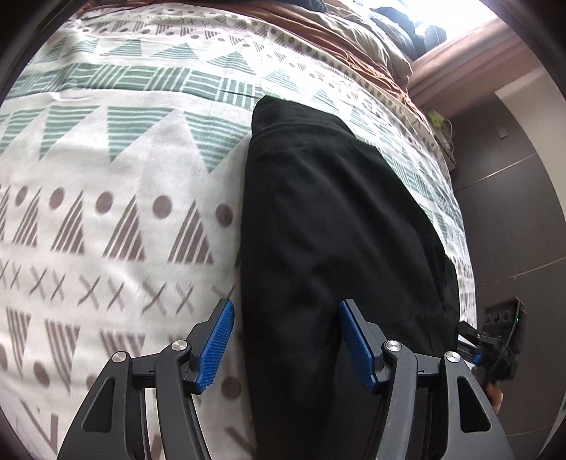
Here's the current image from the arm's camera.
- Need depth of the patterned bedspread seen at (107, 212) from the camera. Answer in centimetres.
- 10.6 cm or so.
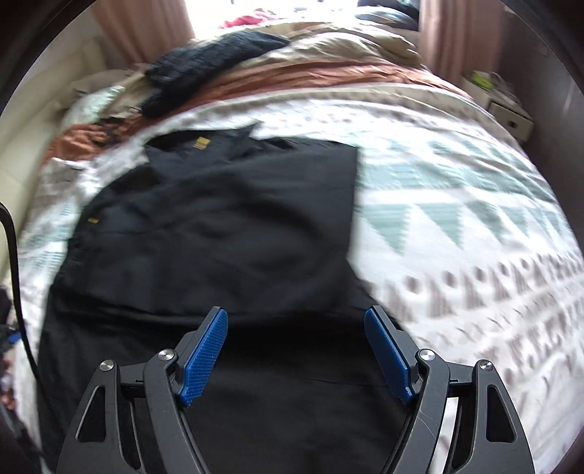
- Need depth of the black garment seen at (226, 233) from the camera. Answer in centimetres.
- 21.5 cm or so.
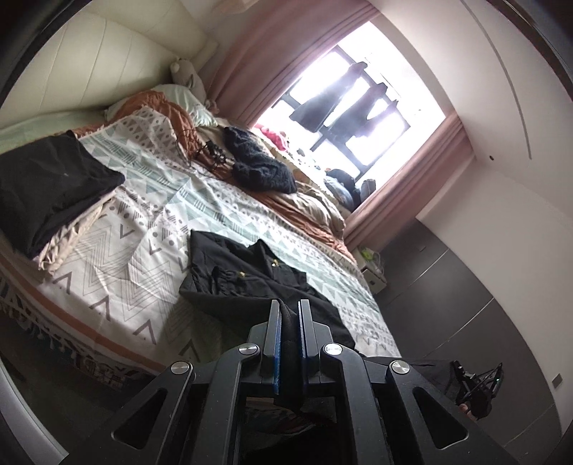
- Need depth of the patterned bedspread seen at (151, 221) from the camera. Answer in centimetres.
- 46.4 cm or so.
